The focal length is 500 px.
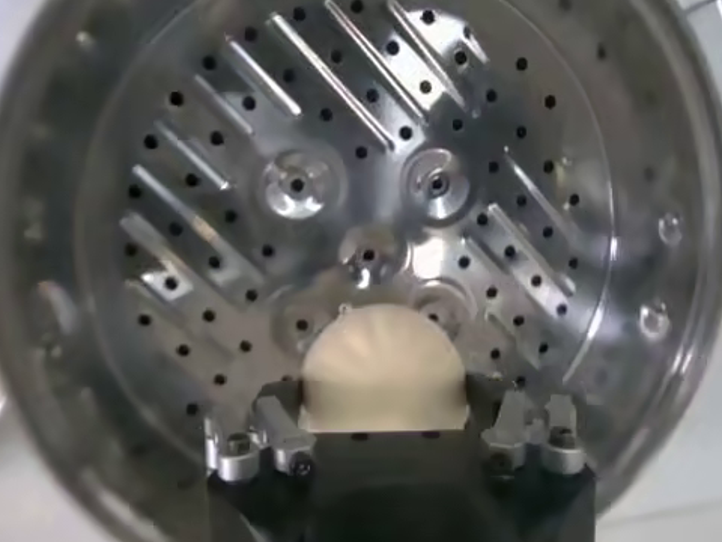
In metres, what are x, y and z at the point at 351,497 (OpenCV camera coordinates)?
(-0.003, 0.063, 0.136)

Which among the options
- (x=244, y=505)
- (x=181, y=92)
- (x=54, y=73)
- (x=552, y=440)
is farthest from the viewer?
(x=181, y=92)

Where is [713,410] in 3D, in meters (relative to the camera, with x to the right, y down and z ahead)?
(0.369, 0.145, 0.501)

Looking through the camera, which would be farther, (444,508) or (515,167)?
(515,167)

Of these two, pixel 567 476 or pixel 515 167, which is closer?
pixel 567 476

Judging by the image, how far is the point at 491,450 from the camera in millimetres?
149

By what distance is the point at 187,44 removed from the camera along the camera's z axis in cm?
22.5

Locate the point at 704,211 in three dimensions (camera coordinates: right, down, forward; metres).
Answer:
(0.153, -0.026, 0.215)

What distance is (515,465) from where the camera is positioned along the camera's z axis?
0.15 m

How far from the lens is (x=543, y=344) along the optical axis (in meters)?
0.27

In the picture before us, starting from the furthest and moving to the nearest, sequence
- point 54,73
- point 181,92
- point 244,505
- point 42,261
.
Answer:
1. point 181,92
2. point 42,261
3. point 54,73
4. point 244,505

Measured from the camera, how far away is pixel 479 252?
25.6cm

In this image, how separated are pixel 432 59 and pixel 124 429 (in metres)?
0.23

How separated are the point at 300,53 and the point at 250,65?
0.078 feet

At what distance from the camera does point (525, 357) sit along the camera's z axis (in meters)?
0.26

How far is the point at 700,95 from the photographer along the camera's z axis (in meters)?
0.20

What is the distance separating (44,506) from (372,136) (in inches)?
16.19

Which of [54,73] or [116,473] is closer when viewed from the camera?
[54,73]

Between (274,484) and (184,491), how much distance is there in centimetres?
12.1

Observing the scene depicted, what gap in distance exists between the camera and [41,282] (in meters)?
0.20

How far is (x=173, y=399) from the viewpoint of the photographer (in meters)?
0.25

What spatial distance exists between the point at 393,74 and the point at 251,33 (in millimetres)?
68

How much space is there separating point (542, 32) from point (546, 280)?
0.404 feet
